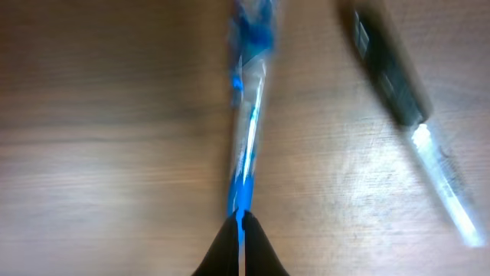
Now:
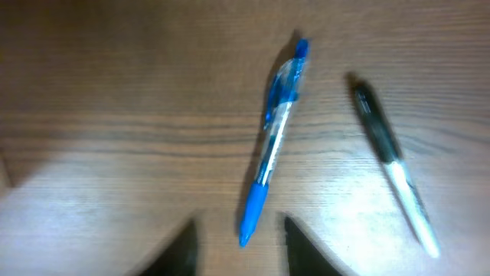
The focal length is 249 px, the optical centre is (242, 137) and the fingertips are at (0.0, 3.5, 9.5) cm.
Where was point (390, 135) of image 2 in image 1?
[410, 84]
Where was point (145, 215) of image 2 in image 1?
[101, 215]
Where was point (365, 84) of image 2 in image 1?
[367, 4]
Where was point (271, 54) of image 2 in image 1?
out of view
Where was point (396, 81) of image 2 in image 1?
out of view
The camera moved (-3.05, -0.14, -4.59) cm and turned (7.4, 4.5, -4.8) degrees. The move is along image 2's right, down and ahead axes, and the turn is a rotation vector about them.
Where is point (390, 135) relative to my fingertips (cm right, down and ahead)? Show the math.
Same point in image 1: (410, 84)
Lens distortion: small
Corrected for the turn = (410, 84) rotated by (-7.4, -4.5, 4.8) degrees = (383, 131)
Parallax in x = 383 - 390 = -7 px, too small to triangulate
Estimated depth ≈ 14.8 cm
Right of the camera = (x - centre x) × depth / focal length = (390 - 242) × 14.8 / 249 = 8.8 cm
Down from the camera = (y - centre y) × depth / focal length = (135 - 137) × 14.8 / 249 = -0.1 cm
Offset = (right, down, depth) - fingertips = (8.8, -0.1, 14.8) - (0.0, 3.5, 9.5) = (8.8, -3.6, 5.3) cm
Between the fingers? no
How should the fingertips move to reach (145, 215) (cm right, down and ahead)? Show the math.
Same point in image 1: (101, 215)
Lens distortion: small
Corrected for the turn = (101, 215) rotated by (-7.4, -4.5, 4.8) degrees = (58, 243)
Parallax in x = 58 - 145 = -87 px
Pixels from centre = 58 - 242 = -184 px
Depth = (focal length × move right - pixels from centre × move ahead) / parallax = (249 × (-3.05) - (-184) × (-4.59)) / (-87) = (-759.45 - 844.56) / (-87) = -1604.01 / (-87) = 18.4 cm
Right of the camera = (x - centre x) × depth / focal length = (145 - 242) × 18.4 / 249 = -7.2 cm
Down from the camera = (y - centre y) × depth / focal length = (215 - 137) × 18.4 / 249 = 5.8 cm
Offset = (right, down, depth) - fingertips = (-7.2, 5.8, 18.4) - (0.0, 3.5, 9.5) = (-7.2, 2.3, 8.9) cm
Between the fingers? no
